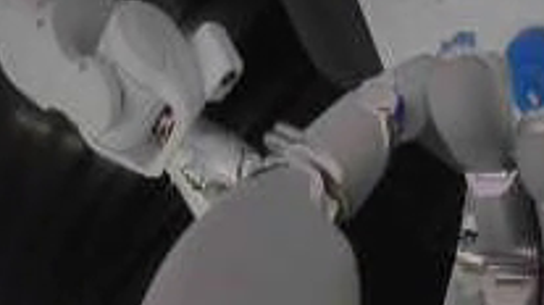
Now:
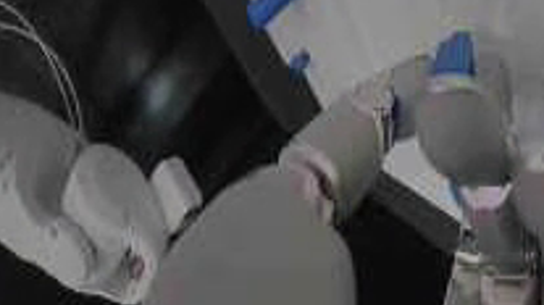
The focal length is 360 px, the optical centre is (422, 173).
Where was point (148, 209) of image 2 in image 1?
[189, 89]
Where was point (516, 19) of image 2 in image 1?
out of view
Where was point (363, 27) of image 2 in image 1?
out of view
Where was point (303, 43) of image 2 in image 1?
out of view
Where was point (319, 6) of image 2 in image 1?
out of view
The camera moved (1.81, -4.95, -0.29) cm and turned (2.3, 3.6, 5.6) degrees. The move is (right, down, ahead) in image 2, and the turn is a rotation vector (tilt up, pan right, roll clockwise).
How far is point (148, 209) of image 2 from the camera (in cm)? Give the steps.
Same point in image 1: (189, 89)
Lens distortion: too large to triangulate
Depth by eye ≈ 25.0 cm
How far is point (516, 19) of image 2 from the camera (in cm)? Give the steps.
Same point in image 1: out of view, so can't triangulate
Depth by eye ≈ 12.5 cm
